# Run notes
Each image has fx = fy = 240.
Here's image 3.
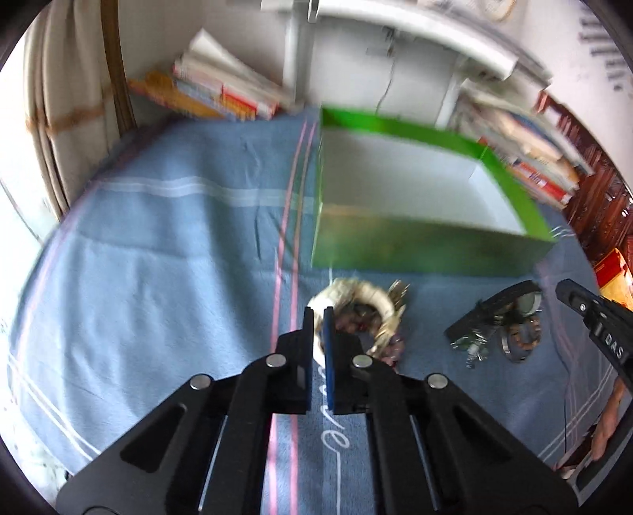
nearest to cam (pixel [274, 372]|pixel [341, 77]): pixel [274, 372]
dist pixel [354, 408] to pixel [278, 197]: 233 mm
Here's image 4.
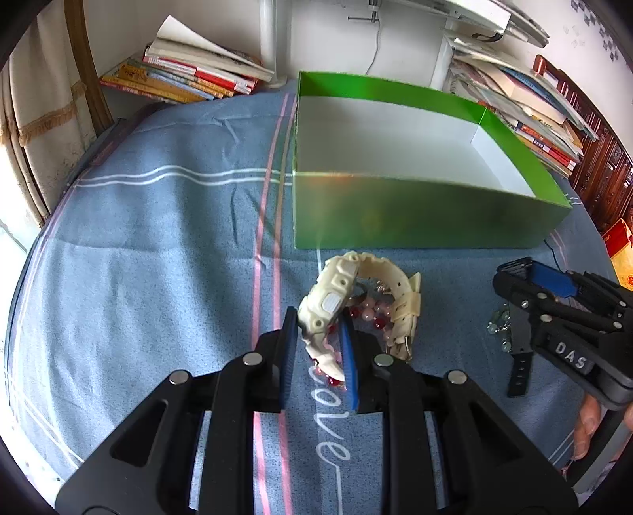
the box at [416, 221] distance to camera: 157 mm
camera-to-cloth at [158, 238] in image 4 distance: 183 mm
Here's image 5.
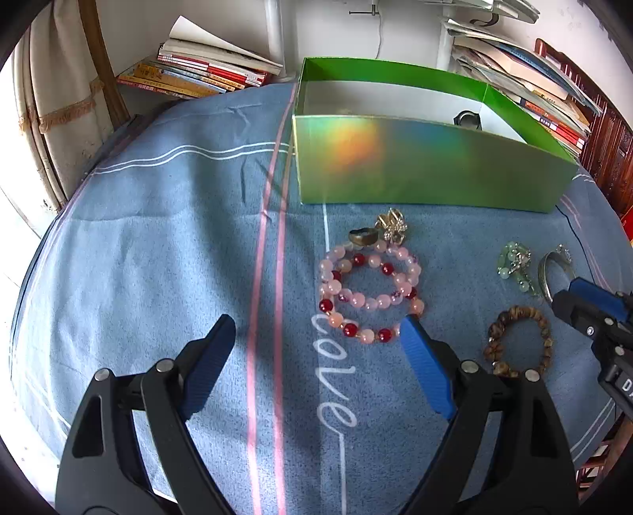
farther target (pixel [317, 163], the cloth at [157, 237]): the cloth at [157, 237]
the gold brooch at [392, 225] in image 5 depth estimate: 153 mm
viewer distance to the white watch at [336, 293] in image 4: 105 mm
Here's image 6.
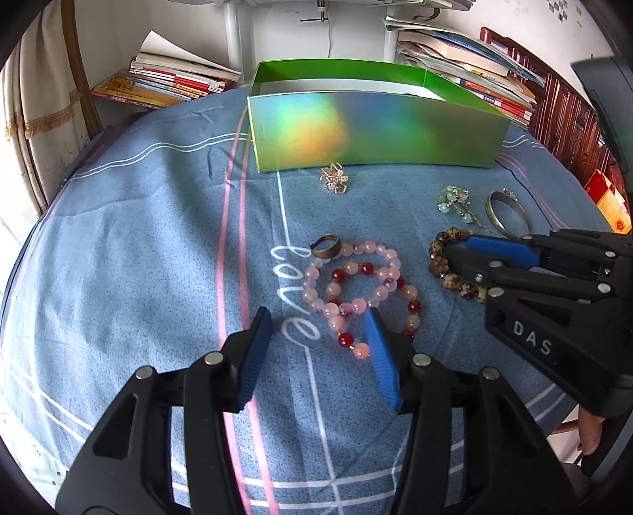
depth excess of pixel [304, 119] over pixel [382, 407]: 72 mm
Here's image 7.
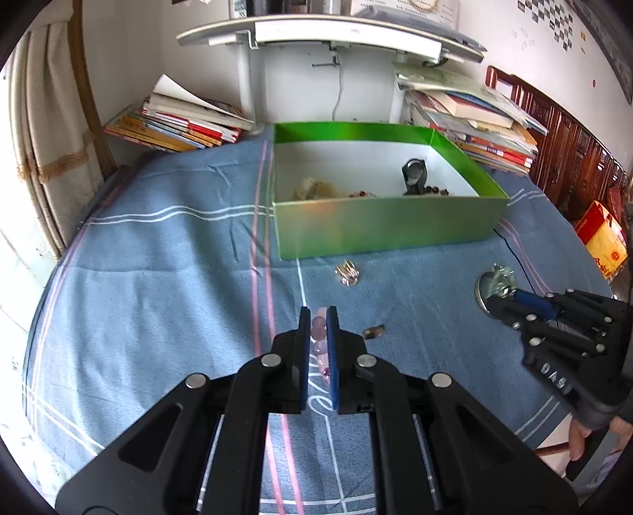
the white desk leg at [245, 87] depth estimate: 409 mm
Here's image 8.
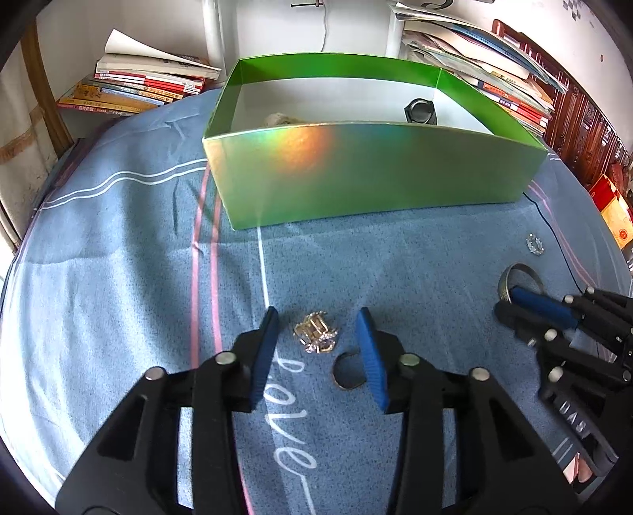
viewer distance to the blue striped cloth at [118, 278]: 134 mm
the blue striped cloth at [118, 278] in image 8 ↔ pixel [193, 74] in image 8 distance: 335 mm
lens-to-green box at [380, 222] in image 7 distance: 222 mm
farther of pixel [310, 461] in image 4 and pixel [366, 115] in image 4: pixel [366, 115] in image 4
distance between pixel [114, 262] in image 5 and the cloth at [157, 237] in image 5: 51 mm
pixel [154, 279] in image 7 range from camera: 226 mm
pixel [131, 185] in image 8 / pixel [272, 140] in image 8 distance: 178 mm
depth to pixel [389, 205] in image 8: 165 mm
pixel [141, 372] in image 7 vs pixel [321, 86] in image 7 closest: pixel [141, 372] in image 7
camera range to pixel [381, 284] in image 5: 144 mm
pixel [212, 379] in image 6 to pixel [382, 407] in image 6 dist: 81 mm
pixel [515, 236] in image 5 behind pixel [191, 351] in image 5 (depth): 82 mm
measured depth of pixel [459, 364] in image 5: 72 mm
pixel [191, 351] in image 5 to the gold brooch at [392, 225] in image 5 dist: 134 mm
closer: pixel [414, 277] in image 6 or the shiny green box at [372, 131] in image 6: pixel [414, 277] in image 6
